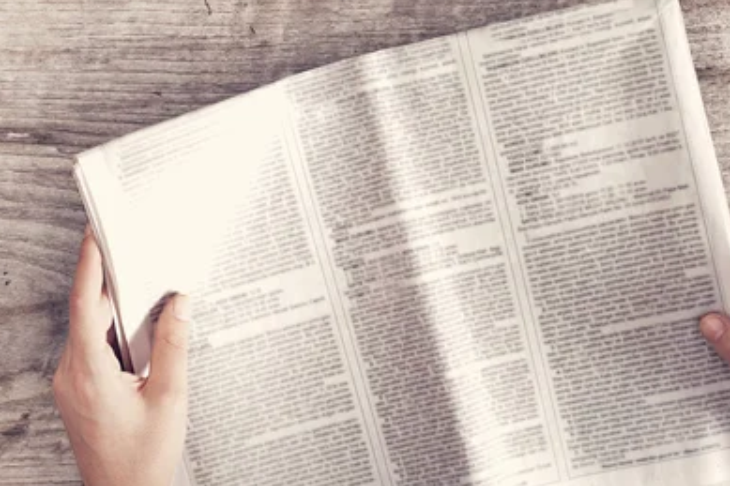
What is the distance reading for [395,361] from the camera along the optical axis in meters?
0.65

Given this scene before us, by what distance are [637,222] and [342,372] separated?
0.24 meters

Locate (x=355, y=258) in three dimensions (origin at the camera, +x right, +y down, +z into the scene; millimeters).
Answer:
(-7, 11, 643)

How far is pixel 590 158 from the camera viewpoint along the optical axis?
2.11 feet

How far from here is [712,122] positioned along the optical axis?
0.67m

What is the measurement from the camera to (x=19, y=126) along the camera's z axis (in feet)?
2.13

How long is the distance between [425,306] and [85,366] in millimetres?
245

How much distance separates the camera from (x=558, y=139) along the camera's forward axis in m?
0.64

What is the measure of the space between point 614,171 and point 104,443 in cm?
41

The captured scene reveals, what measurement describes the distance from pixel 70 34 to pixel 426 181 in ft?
0.93

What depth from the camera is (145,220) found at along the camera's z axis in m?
0.62

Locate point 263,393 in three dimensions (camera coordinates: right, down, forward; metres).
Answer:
(-0.07, 0.11, 0.65)

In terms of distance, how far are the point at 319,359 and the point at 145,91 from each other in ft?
0.78

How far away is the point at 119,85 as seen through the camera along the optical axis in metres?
0.65

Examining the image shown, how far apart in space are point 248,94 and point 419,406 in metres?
0.26

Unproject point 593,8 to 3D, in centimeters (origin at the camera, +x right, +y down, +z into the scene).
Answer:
(16, -16, 63)

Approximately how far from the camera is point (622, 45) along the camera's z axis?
2.08 ft

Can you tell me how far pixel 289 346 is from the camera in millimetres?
648
